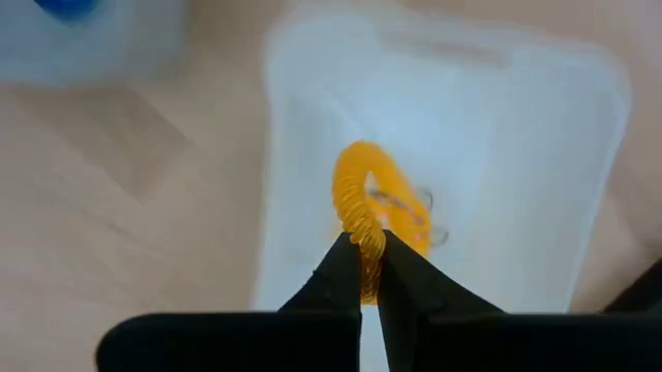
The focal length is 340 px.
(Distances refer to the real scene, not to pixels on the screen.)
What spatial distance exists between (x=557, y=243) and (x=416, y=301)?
0.21 meters

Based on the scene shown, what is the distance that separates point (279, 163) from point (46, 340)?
0.19m

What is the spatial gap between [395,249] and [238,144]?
0.447 ft

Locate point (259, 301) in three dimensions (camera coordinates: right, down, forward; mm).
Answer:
(-48, 74, 216)

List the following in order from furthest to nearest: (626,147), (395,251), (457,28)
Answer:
(626,147)
(457,28)
(395,251)

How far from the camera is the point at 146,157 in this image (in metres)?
0.19

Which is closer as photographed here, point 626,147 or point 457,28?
point 457,28

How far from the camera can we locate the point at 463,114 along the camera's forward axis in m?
0.20

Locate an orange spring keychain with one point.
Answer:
(356,196)

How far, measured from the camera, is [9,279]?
20.1 cm

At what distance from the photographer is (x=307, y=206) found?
20.7 cm

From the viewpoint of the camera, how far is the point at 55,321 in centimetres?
20.8

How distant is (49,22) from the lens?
0.17 meters

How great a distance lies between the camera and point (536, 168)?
0.21 metres

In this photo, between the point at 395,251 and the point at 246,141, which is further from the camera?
the point at 246,141

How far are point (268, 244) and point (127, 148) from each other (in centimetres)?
10.0

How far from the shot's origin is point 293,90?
0.19 metres

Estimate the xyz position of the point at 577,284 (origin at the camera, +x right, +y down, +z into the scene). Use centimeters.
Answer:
(17.4, 6.9, 23.4)
